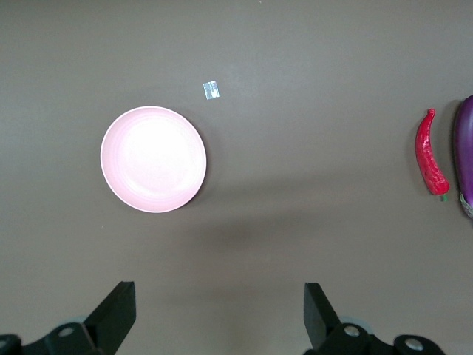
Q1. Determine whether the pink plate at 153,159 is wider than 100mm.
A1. Yes.

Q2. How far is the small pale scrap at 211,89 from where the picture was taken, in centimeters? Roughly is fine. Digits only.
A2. 53

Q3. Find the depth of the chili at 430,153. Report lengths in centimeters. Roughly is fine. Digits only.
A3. 52

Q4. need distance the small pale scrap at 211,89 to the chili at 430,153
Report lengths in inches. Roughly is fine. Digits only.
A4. 16

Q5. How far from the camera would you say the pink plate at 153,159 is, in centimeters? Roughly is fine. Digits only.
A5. 55

